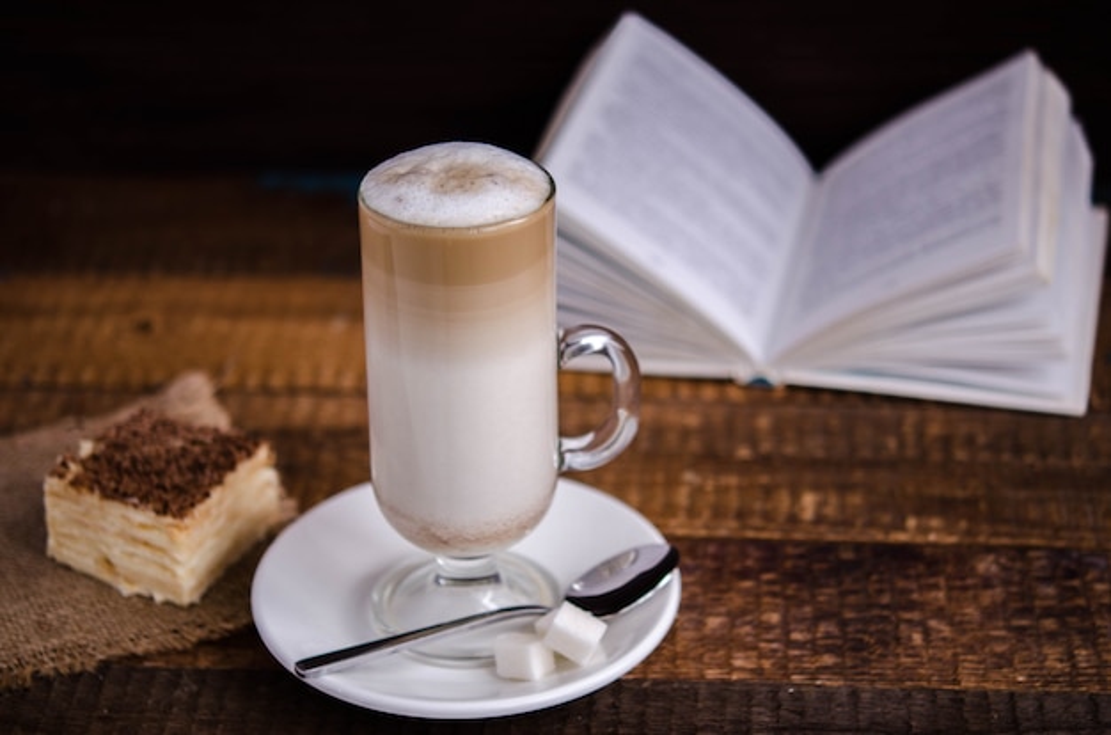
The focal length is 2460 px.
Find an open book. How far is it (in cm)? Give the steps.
Position in the image: (836, 238)
Edges: (538, 158), (1097, 281)
Apparent size = sqrt((1097 - 538)^2 + (281 - 158)^2) = 572 px
Physical size ≈ 23.6 cm
Depth = focal length * physical size / apparent size = 2460 * 23.6 / 572 = 101.5 cm
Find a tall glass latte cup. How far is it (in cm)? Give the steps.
Position in the image: (469, 377)
Edges: (465, 142), (476, 657)
Apparent size = sqrt((476 - 465)^2 + (657 - 142)^2) = 515 px
Physical size ≈ 16.2 cm
Depth = focal length * physical size / apparent size = 2460 * 16.2 / 515 = 77.4 cm
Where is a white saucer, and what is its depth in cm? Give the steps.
Position in the image: (410, 686)
Edges: (251, 604), (677, 604)
Apparent size = 677 - 251 = 426 px
Physical size ≈ 14.1 cm
Depth = focal length * physical size / apparent size = 2460 * 14.1 / 426 = 81.4 cm
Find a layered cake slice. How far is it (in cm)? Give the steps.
Position in the image: (162, 505)
Edges: (47, 521), (281, 489)
Apparent size = sqrt((281 - 47)^2 + (521 - 489)^2) = 236 px
Physical size ≈ 8.1 cm
Depth = focal length * physical size / apparent size = 2460 * 8.1 / 236 = 84.4 cm
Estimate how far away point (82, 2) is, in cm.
123.0
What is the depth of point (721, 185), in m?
1.058
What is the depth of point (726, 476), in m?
0.935
